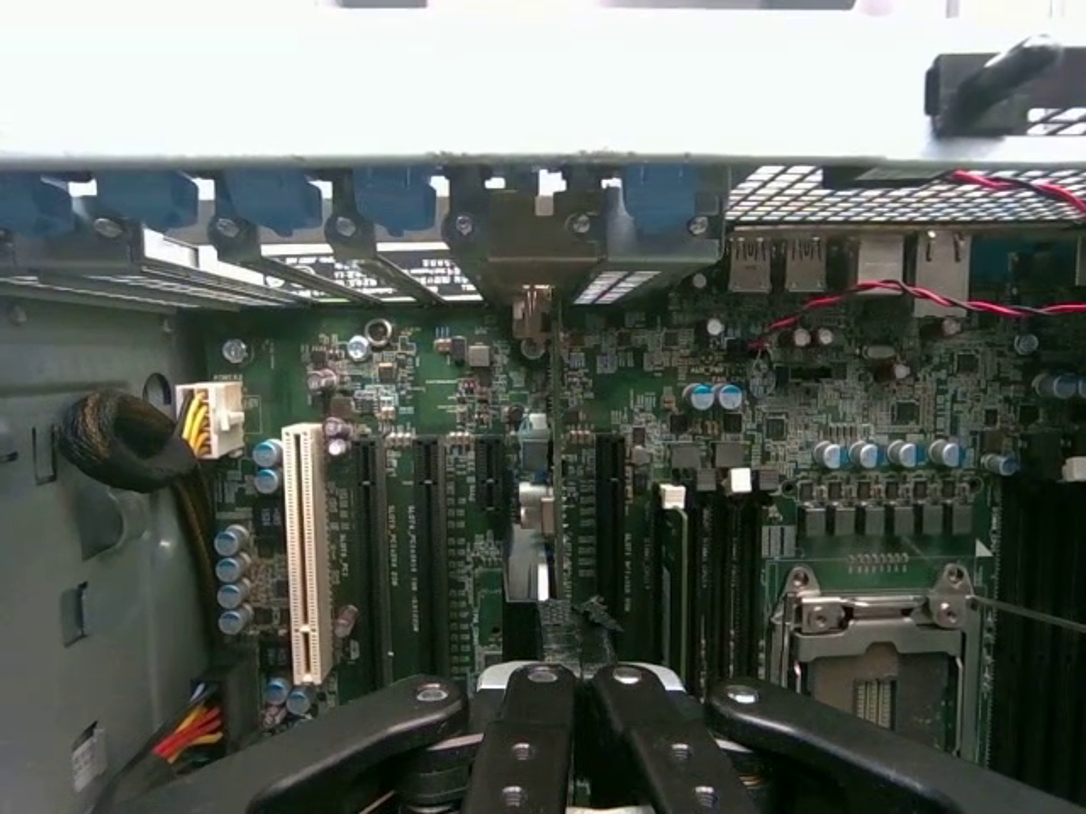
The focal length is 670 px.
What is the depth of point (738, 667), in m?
0.233
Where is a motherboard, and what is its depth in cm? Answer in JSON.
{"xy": [684, 487], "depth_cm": 21.2}
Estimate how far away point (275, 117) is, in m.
0.074
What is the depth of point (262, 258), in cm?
12.1
